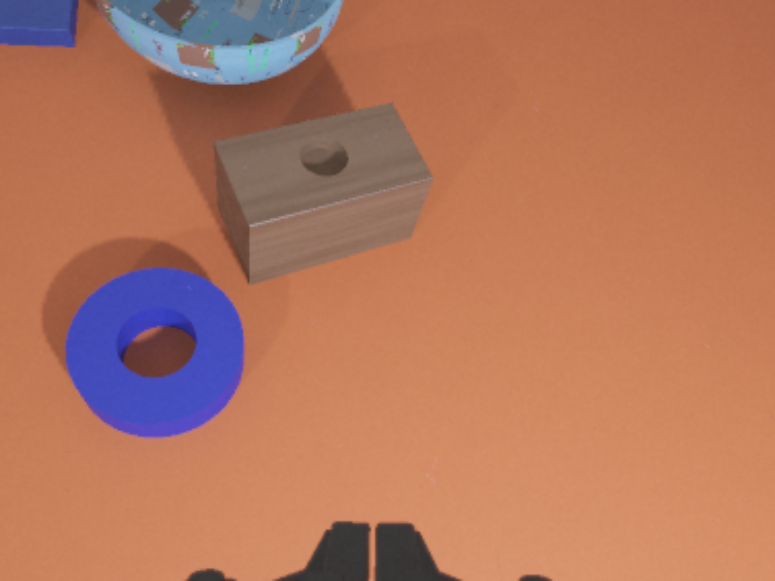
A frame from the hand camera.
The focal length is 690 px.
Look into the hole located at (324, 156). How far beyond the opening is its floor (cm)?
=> 0.7
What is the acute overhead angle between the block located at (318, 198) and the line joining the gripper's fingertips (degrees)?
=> 25
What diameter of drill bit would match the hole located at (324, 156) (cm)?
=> 2.1
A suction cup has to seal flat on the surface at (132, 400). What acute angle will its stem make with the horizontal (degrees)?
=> 90
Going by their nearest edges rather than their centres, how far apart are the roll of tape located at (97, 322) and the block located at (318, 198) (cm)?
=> 1.7
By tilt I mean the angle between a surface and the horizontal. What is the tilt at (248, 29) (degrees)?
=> 0
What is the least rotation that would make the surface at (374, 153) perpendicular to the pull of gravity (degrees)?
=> 0
